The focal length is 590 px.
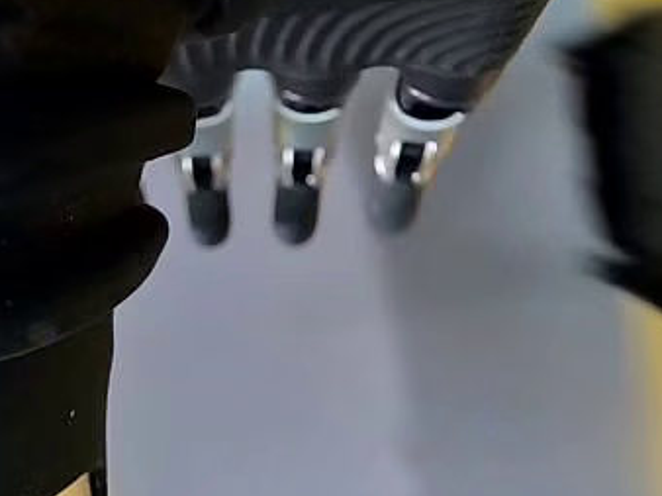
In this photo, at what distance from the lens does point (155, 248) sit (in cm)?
6.9

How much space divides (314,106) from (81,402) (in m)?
0.117

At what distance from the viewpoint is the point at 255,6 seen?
0.071m

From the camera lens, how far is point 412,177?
7.87 inches

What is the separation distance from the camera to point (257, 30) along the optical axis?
9.2cm

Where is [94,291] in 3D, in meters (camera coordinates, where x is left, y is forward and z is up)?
(0.025, 0.059, -0.004)

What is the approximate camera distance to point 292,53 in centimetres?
10.0

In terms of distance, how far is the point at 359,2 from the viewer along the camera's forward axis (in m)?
0.089

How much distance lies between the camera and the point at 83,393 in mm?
67

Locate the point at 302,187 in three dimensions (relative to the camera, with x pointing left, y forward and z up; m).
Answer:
(0.010, 0.214, 0.021)

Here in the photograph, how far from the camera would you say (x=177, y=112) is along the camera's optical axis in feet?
0.217

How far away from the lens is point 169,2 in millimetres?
62

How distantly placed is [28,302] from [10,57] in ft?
0.073

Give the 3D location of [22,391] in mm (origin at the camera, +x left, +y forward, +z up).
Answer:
(34, 59, -16)
